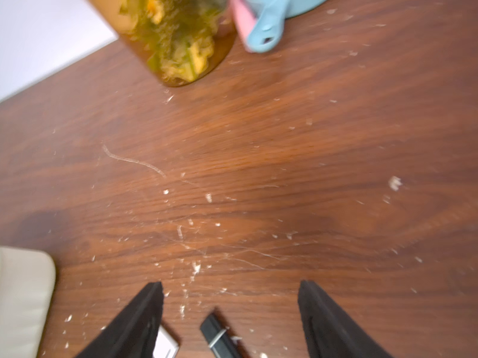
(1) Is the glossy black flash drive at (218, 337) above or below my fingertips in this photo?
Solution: Below.
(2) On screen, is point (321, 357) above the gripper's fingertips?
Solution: No.
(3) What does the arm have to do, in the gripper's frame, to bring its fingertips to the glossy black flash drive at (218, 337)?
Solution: Left: 0.3 in / down: 3.9 in / forward: 1.4 in.
